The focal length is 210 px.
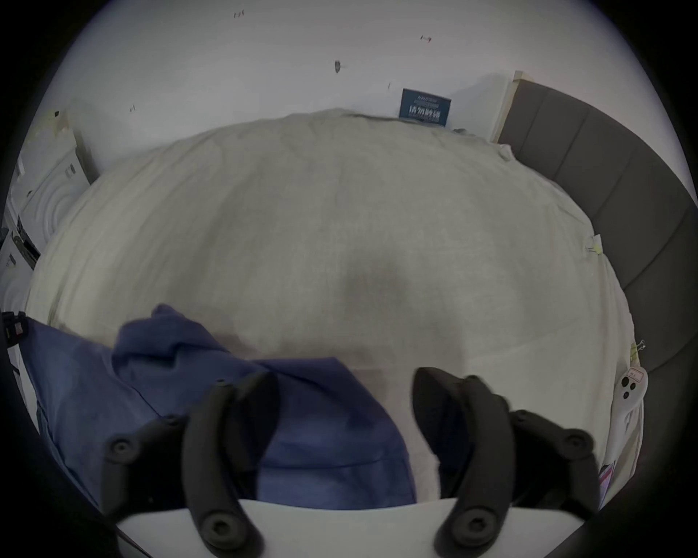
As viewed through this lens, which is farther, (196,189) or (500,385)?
(196,189)

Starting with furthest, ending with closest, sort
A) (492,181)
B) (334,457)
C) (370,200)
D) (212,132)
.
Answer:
1. (212,132)
2. (492,181)
3. (370,200)
4. (334,457)

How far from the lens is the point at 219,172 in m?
0.261

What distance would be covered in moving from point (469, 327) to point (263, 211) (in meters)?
0.221

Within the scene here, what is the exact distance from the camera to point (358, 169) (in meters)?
0.255

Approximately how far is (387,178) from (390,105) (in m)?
0.560

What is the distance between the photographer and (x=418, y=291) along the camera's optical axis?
0.154 m

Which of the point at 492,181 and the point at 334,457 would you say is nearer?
the point at 334,457

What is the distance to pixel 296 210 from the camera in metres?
0.201

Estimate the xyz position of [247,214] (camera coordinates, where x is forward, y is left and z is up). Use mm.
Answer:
(198, 110, 70)

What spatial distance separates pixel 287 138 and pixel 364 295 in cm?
38.4

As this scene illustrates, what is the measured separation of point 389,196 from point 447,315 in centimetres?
14.7

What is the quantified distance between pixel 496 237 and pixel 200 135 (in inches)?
33.90

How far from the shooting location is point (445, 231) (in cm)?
19.2

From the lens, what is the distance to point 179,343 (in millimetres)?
106

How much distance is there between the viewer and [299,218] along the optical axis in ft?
0.636

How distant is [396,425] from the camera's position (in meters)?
0.104

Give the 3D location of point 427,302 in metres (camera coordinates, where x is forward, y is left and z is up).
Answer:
(0.149, -0.059, -0.017)

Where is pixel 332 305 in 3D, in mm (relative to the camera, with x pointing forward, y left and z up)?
(146, 12, -19)

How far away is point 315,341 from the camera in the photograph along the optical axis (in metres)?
0.132

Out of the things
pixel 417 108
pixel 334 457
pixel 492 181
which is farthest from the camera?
pixel 417 108

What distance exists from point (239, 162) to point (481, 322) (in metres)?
0.397

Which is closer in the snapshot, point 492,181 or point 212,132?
point 492,181
